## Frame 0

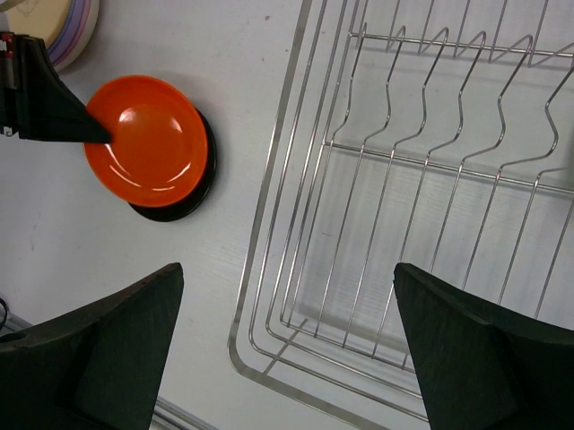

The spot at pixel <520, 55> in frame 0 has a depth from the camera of 311 millimeters.
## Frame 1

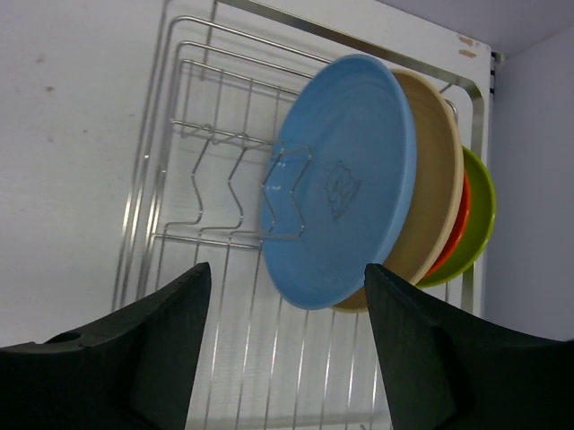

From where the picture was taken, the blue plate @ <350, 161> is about 273 millimeters away.
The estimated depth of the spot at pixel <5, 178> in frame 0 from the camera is 545 millimeters.
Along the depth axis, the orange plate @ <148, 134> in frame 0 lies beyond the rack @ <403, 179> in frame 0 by 71 millimeters.
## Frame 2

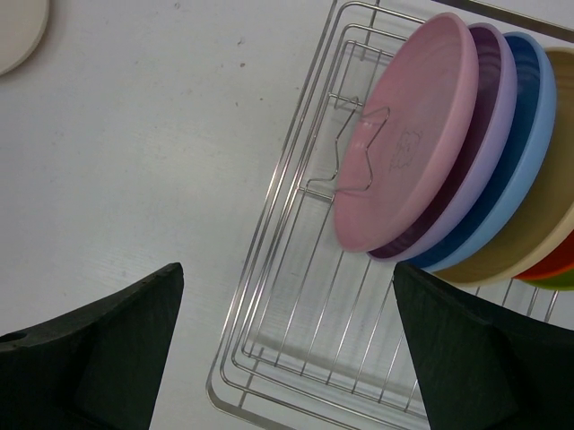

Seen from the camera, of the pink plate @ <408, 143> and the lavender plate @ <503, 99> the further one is the pink plate.
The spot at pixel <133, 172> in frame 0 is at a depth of 427 millimeters.
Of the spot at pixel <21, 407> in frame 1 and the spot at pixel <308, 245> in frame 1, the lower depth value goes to the spot at pixel <21, 407> in frame 1.
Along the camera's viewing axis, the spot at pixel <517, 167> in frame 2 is 200 millimeters out.
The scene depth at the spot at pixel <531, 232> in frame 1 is 478 millimeters.
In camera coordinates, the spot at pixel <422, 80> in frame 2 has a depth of 288 millimeters.
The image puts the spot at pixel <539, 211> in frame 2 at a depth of 224 millimeters.
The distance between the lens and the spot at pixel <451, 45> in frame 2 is 249 millimeters.
